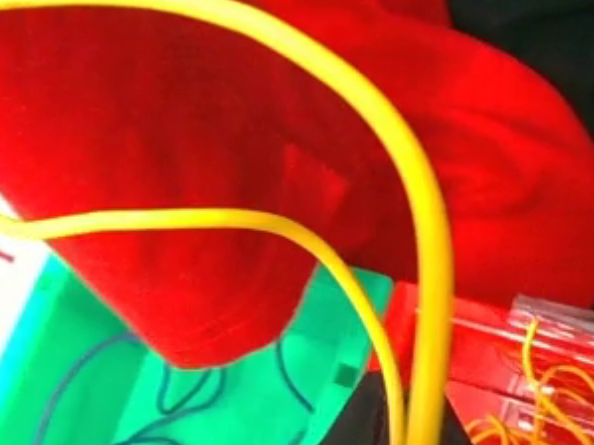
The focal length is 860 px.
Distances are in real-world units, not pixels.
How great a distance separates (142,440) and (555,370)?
0.176 metres

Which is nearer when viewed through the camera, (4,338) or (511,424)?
(511,424)

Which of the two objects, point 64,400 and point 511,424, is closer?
point 511,424

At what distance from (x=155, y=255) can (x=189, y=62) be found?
0.039 meters

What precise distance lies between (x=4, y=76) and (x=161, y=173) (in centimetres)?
3.7

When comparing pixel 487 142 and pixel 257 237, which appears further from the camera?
pixel 487 142

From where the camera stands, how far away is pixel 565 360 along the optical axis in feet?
0.824

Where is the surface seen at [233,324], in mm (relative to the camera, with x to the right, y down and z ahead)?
(-14, 24, 205)

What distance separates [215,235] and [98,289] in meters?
0.029

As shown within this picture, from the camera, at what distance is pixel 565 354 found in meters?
0.250

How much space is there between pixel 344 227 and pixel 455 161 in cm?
11.6

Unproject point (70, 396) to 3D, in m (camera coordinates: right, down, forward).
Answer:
(-0.082, 0.064, 0.325)

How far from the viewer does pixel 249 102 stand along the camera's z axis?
18.7 centimetres

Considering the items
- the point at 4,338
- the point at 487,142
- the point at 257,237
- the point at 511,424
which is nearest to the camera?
the point at 257,237

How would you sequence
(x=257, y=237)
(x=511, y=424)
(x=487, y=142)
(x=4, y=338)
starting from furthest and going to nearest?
(x=487, y=142), (x=4, y=338), (x=511, y=424), (x=257, y=237)

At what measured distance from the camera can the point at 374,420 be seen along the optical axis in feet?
0.382

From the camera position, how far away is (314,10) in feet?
1.185

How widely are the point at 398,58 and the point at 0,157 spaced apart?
225 mm

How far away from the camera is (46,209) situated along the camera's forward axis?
6.22 inches

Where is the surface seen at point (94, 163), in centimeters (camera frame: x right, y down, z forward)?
(-3.4, -1.0, 15.5)

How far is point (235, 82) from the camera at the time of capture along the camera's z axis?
0.598 ft

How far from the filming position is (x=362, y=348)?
0.269m

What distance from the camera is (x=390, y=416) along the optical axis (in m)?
0.118
